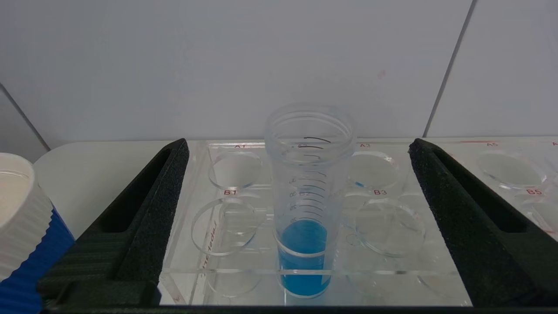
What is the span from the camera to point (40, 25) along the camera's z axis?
22.6 cm

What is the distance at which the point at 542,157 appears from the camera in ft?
0.900

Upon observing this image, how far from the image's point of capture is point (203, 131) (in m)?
0.294

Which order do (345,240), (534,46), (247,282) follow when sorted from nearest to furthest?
(247,282) < (345,240) < (534,46)

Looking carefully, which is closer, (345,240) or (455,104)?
(345,240)

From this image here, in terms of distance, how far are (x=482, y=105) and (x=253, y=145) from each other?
0.227 metres

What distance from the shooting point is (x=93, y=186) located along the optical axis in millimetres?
264

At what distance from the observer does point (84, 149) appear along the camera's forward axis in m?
0.301

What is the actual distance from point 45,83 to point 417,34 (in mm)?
334

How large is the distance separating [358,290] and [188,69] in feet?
0.719

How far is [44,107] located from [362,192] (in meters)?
0.319

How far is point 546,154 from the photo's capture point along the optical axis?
278mm

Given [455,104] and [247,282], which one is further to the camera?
[455,104]

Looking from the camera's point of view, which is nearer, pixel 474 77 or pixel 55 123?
pixel 474 77

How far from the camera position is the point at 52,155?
0.296 metres

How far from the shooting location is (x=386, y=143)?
278 mm

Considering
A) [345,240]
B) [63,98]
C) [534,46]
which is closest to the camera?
[345,240]

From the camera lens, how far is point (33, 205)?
13.2 centimetres

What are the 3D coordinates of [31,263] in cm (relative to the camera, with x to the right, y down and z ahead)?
(-11.5, 5.1, 13.1)

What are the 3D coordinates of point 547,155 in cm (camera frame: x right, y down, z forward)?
(26.9, 0.1, 27.6)

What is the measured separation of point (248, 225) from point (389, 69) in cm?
17.9

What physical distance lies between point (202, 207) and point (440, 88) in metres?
0.236

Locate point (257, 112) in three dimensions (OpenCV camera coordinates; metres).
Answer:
(-0.018, -0.042, 0.277)
